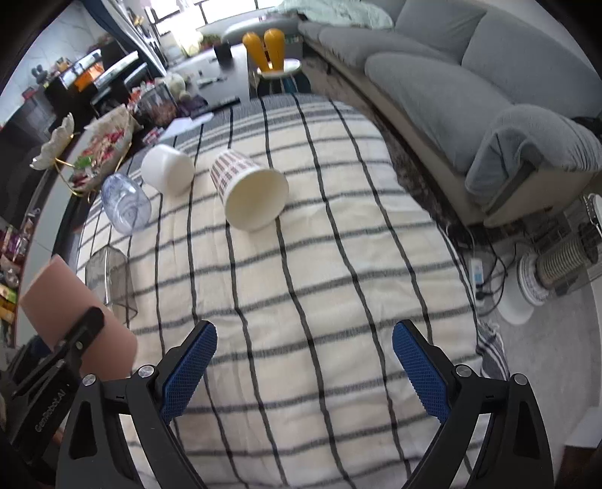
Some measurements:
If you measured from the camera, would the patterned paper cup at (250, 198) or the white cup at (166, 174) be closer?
Pretty sure it's the patterned paper cup.
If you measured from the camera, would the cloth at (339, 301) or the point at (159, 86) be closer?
Pretty sure it's the cloth at (339, 301).
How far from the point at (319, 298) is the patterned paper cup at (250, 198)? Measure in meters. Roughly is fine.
Straight line: 0.12 m.
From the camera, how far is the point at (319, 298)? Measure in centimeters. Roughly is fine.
Around 22 cm.
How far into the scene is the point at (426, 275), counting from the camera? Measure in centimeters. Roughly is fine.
About 21 cm.
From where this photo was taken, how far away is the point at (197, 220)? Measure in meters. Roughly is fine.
It's 0.28 m away.
